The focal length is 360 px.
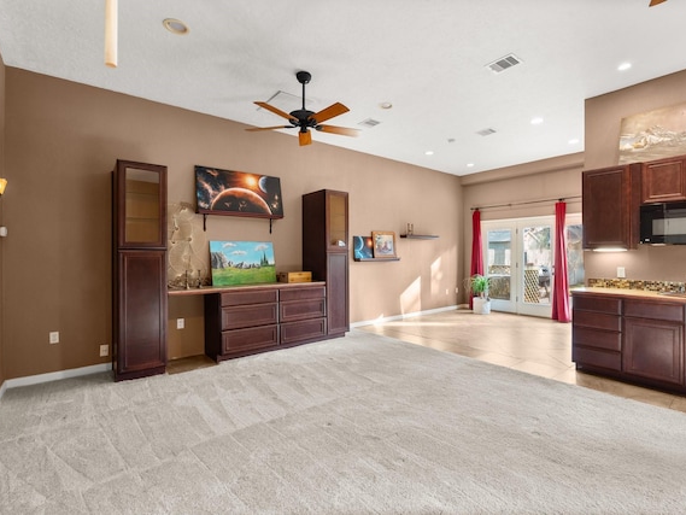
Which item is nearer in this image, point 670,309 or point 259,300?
point 670,309

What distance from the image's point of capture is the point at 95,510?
199 cm

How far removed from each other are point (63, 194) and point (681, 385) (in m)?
6.66

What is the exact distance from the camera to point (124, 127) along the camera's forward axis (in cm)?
449

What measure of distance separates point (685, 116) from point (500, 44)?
223 centimetres

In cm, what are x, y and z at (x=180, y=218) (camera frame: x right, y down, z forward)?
(-219, -52, 493)

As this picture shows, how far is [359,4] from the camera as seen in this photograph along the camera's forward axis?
9.37ft

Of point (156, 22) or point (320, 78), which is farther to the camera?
point (320, 78)

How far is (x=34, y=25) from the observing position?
10.5 feet

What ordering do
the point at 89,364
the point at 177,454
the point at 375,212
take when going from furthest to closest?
the point at 375,212 > the point at 89,364 > the point at 177,454

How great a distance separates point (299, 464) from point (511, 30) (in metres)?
3.87

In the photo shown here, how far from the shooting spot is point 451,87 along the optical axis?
4.19 m

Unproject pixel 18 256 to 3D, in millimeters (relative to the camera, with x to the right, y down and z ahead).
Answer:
(-3370, -12, 3866)

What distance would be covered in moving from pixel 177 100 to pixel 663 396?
6328 millimetres

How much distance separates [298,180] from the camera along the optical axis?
19.8 ft

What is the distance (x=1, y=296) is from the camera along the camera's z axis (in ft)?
12.3

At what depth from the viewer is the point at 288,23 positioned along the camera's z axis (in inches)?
122

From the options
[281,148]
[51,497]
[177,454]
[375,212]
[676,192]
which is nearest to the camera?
[51,497]

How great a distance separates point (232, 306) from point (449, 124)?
408 centimetres

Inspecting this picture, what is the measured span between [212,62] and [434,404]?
4013mm

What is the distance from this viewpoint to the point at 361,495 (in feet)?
6.77

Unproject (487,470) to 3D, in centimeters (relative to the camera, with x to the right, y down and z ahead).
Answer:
(92, 135, 225)

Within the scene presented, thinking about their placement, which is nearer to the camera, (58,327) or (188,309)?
(58,327)
